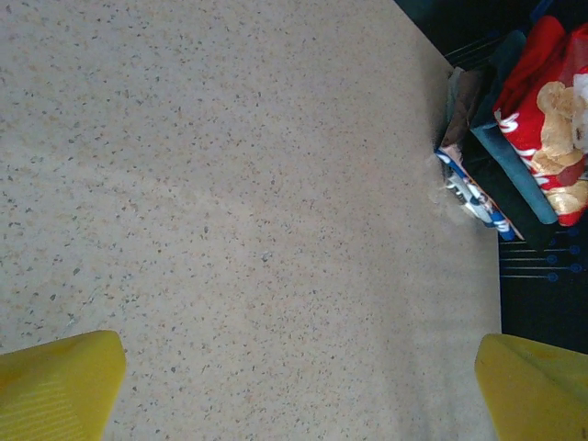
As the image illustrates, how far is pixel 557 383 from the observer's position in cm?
6.6

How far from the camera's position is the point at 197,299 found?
27.4 centimetres

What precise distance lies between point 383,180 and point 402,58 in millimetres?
214

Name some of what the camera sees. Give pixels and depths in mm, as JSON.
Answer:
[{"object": "dark teal shirt", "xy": [510, 175], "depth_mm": 537}, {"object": "red shirt", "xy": [542, 101], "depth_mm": 474}]

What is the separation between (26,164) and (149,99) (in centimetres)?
9.3

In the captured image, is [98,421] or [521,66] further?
[521,66]

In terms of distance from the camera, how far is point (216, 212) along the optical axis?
0.959ft

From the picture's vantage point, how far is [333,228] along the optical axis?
39.4 cm

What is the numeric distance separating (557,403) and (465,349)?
61.8 centimetres

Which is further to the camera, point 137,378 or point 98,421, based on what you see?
point 137,378

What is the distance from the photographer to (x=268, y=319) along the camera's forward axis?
1.050 ft

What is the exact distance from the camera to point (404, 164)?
1.697ft

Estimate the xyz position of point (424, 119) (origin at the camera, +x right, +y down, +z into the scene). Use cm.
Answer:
(21.3, -16.3, 57.9)

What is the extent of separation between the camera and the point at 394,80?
1.709ft

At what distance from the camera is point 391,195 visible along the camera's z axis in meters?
0.485

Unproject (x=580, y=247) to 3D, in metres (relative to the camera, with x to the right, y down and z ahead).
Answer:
(0.560, 0.054, 0.692)

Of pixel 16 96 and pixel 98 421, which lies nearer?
pixel 98 421

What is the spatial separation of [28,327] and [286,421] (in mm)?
224
